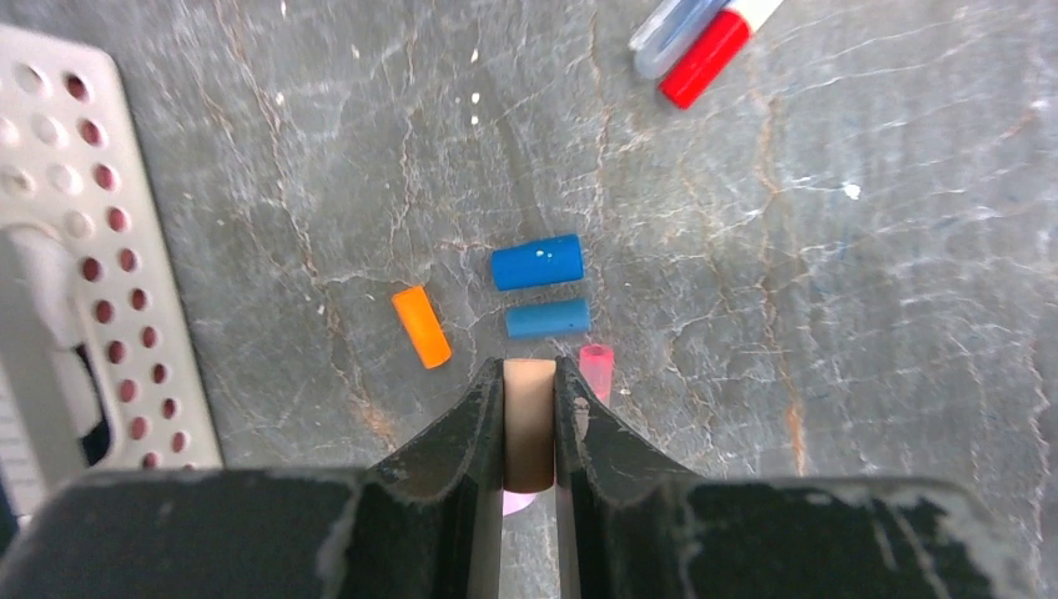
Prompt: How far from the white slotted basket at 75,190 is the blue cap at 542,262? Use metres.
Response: That's roughly 0.154 metres.

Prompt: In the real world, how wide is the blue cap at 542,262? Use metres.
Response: 0.015 metres wide.

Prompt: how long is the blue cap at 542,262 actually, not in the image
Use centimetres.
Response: It's about 3.2 centimetres long.

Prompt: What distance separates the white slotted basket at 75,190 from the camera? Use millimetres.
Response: Around 173 millimetres.

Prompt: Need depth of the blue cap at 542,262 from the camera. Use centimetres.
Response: Estimated at 18.8 centimetres.

